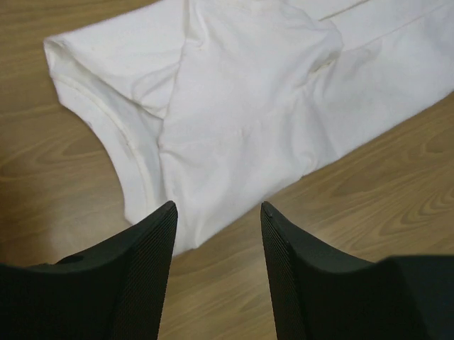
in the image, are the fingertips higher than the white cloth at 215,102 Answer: No.
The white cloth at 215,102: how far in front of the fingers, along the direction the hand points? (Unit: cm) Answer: The white cloth at 215,102 is 17.6 cm ahead.
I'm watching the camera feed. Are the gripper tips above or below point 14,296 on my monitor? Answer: In the picture, the gripper tips are above point 14,296.
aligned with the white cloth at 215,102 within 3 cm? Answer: No
